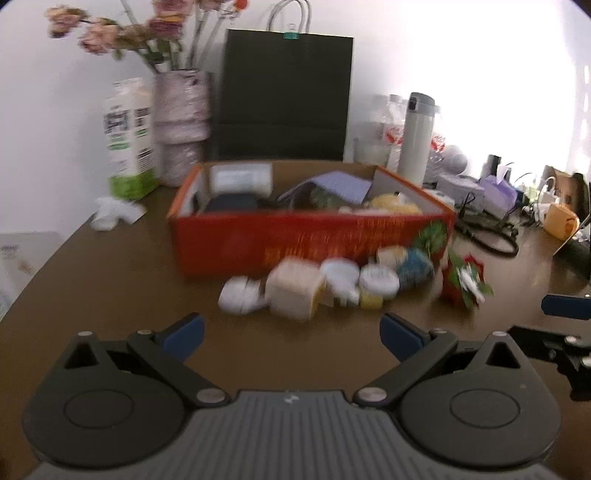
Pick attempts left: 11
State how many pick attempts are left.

There are 11 pick attempts left.

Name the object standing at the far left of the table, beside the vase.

A white and green carton

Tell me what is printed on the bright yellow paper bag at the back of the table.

The paper bag is black, not yellow, and no print is visible on it.

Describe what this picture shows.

A gripper with black jaws and blue pads faces a cluttered brown table holding a red open box of assorted items, small white containers, a vase of flowers, a dark paper bag and a tall flask.

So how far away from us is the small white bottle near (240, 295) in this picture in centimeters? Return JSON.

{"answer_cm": 22.9}

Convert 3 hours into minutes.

3 hours is 180 minutes.

